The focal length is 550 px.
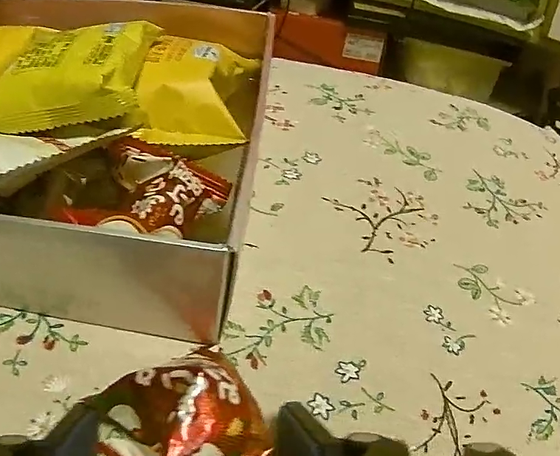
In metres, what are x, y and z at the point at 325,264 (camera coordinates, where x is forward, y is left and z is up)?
(0.223, -0.019, -0.015)

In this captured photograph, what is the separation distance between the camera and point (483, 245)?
0.249 m

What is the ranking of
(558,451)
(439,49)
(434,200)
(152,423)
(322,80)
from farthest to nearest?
1. (439,49)
2. (322,80)
3. (434,200)
4. (558,451)
5. (152,423)

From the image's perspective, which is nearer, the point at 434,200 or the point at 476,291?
the point at 476,291

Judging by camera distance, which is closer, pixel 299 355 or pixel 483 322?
pixel 299 355

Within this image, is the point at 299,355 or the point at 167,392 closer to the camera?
the point at 167,392

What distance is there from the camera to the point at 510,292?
0.228 meters

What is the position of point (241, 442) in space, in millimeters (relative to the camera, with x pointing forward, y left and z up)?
(122, 8, -50)

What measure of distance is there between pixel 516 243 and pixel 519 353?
6.9 cm

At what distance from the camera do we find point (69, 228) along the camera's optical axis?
15.2cm

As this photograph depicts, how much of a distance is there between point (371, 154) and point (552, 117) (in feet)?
2.458

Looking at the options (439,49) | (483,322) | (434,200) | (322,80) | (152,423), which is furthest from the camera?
(439,49)

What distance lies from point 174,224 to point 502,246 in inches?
6.27

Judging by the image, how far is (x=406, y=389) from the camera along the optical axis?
0.604 feet

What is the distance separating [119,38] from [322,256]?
0.122 meters

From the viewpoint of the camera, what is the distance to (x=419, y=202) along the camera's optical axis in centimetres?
26.4

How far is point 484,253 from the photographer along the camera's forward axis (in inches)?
9.63

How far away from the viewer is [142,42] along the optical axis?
221 millimetres

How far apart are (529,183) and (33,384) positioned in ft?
0.907

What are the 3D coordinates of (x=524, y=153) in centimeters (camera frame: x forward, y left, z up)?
(32.5, -15.8, 5.0)

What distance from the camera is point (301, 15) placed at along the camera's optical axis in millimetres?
965

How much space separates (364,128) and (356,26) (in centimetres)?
73.7

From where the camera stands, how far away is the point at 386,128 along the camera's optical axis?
0.310 m
